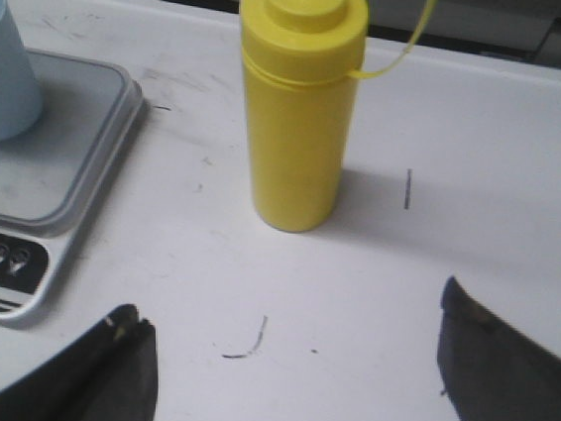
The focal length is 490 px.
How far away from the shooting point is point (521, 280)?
336 mm

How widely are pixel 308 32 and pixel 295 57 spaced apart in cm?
1.3

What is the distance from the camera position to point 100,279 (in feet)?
1.076

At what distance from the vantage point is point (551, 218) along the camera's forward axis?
36.2 centimetres

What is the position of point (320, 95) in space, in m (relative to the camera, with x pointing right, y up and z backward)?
(0.019, 0.055, -0.232)

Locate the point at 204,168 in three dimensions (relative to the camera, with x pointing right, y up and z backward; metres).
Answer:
(-0.059, 0.032, -0.377)

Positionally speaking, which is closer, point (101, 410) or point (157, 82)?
point (101, 410)

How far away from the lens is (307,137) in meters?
0.258

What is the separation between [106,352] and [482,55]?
457 mm

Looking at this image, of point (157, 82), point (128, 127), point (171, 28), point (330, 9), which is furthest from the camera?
point (171, 28)

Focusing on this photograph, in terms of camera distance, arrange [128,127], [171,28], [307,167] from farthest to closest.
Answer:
[171,28] > [128,127] > [307,167]

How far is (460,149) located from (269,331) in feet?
0.703

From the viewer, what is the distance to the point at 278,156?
0.276 m

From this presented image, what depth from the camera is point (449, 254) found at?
13.59 inches

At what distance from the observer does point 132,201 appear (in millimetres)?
360

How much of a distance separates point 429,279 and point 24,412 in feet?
0.977

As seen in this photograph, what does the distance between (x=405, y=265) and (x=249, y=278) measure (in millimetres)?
109

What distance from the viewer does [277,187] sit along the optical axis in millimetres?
306

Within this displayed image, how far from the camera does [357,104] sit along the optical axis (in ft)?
1.368

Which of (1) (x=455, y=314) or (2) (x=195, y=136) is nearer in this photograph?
(1) (x=455, y=314)

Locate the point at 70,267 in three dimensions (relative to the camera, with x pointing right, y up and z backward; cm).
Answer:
(-14.1, -3.8, -33.2)

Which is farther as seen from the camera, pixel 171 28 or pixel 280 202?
pixel 171 28

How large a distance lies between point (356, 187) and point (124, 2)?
0.298m
